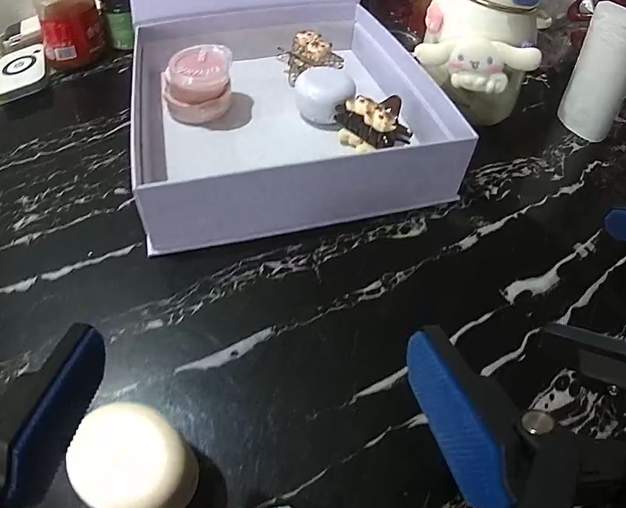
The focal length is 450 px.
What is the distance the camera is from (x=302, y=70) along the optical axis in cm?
38.2

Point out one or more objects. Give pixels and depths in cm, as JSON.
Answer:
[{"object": "open lavender box", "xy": [302, 202], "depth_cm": 27.9}, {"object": "cream round case", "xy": [131, 461], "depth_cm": 16.0}]

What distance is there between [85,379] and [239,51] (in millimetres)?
389

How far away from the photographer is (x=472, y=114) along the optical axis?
14.10 inches

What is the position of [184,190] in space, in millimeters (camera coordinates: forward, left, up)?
(243, 72, 35)

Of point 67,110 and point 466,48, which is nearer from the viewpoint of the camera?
point 466,48

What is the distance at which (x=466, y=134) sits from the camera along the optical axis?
29.1 cm

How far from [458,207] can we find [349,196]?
0.093 m

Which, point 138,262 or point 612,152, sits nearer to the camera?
point 138,262

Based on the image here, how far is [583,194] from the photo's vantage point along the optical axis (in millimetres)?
344

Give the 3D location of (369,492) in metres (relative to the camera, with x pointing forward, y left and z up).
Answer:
(0.205, -0.032, -0.121)

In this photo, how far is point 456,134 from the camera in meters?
0.305

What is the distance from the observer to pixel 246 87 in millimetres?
389

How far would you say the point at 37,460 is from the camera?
0.225 feet

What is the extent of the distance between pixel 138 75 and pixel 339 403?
28.2 cm

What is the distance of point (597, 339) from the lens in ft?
0.433

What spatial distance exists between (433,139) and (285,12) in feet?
0.633

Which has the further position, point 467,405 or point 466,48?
point 466,48
